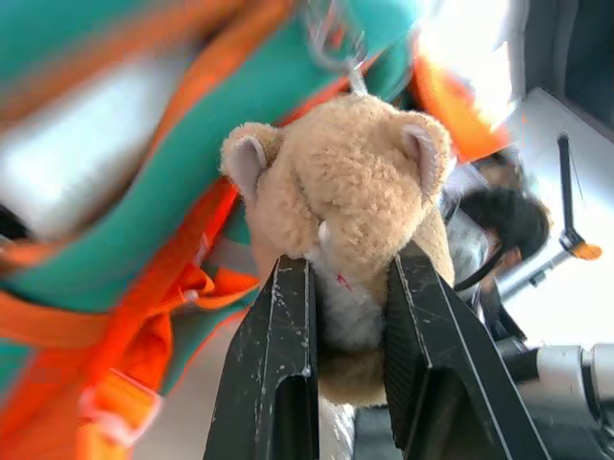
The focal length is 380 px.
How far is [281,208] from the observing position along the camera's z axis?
8.4 centimetres

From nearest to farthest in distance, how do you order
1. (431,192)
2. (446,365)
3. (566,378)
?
(446,365)
(431,192)
(566,378)

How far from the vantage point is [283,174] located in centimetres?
8.6

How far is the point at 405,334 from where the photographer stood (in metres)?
0.07

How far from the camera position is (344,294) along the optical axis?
7.8 centimetres

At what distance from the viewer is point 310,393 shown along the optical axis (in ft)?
0.20

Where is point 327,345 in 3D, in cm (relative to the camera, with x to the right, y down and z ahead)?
(0.4, 2.5, 8.3)

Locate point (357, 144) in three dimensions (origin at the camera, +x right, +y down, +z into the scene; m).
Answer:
(0.011, -0.019, 0.081)

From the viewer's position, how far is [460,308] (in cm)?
6.8

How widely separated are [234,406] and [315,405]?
14mm

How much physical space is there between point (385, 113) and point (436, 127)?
0.54 inches

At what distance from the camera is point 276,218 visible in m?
0.08

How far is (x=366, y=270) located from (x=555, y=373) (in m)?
0.35

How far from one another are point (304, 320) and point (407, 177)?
38 mm

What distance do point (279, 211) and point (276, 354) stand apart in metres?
0.03

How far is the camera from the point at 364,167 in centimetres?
7.9

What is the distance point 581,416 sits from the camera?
1.033 ft

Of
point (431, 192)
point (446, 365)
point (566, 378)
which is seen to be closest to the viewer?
point (446, 365)

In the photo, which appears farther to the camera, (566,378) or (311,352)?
(566,378)

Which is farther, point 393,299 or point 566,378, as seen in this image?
point 566,378

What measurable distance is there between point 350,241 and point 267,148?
3.3 cm

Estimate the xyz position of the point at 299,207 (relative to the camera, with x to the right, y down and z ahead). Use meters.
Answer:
(-0.002, -0.005, 0.082)

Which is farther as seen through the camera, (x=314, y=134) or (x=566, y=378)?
(x=566, y=378)
